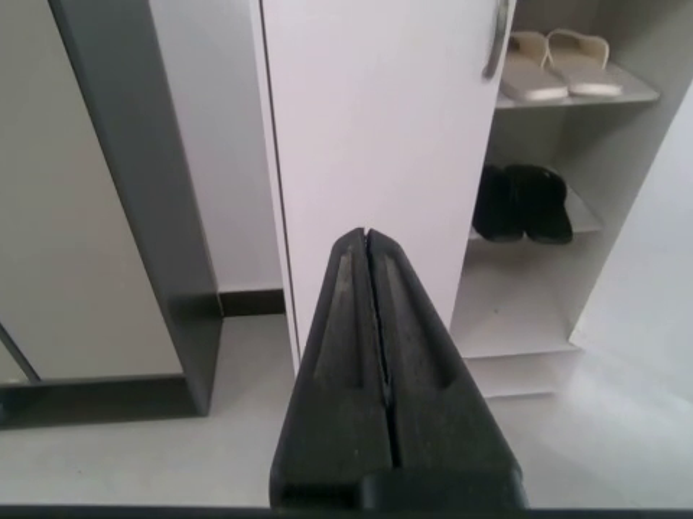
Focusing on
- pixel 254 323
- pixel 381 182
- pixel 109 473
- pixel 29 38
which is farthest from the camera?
pixel 254 323

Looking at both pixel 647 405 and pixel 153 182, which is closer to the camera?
pixel 153 182

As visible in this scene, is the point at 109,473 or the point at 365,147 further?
the point at 109,473

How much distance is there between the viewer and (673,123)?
43.6 centimetres

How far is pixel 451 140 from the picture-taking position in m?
0.419

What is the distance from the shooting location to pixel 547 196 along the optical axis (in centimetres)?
56.8

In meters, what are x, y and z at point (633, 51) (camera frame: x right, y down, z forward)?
(0.291, -0.212, 0.495)

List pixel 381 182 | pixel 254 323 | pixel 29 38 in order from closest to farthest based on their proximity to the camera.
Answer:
pixel 29 38 → pixel 381 182 → pixel 254 323

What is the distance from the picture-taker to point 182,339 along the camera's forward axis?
56.3 cm

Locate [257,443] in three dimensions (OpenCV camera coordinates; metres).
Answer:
(-0.119, 0.247, 0.627)

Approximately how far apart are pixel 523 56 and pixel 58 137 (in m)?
0.458

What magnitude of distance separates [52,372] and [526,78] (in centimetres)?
62.5

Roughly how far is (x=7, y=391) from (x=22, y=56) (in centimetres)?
49.5

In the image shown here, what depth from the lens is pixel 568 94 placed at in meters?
0.461

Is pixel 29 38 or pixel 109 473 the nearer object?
pixel 29 38

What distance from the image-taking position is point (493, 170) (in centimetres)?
60.8

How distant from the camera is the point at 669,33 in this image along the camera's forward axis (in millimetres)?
445

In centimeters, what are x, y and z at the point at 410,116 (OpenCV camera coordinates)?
(5.3, -12.0, 40.1)

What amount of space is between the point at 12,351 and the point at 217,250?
11.60 inches

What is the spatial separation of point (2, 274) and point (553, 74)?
58.8 cm

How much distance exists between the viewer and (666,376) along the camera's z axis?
55.9 cm

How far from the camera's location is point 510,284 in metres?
0.695

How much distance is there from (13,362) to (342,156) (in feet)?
1.514
